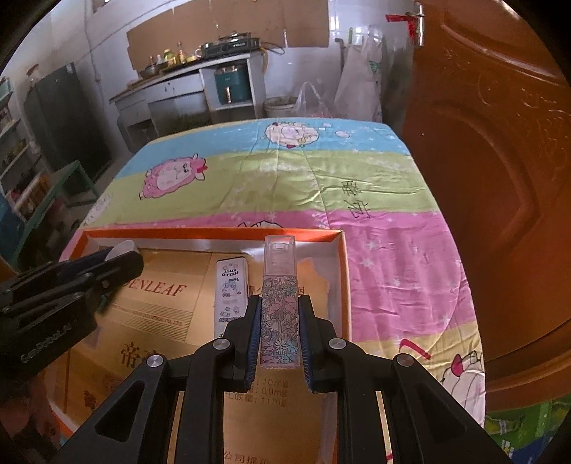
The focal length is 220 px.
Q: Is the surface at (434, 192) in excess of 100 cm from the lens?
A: no
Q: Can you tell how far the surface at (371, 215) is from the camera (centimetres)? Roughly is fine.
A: 21 cm
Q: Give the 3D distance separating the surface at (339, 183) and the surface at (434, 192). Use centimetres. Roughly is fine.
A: 51 cm
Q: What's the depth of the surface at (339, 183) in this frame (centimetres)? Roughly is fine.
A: 24 cm
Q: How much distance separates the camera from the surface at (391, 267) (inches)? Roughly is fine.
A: 7 in
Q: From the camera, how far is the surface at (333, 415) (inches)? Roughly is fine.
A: 4 in
